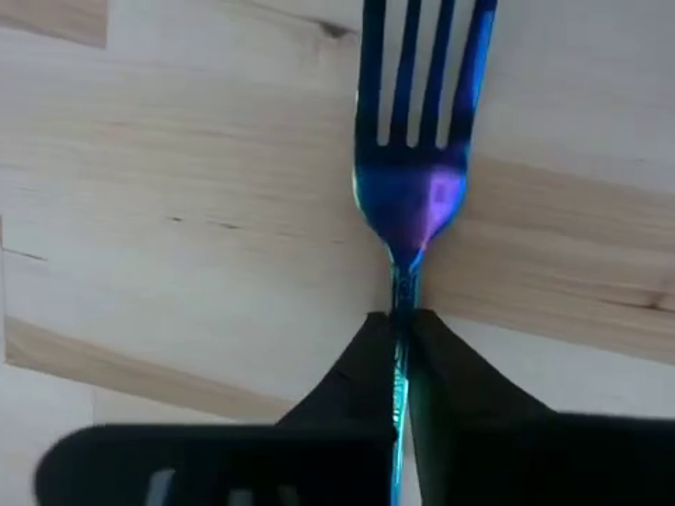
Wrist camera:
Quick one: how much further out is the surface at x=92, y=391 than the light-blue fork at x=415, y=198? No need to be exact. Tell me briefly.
Looks like 3 centimetres.
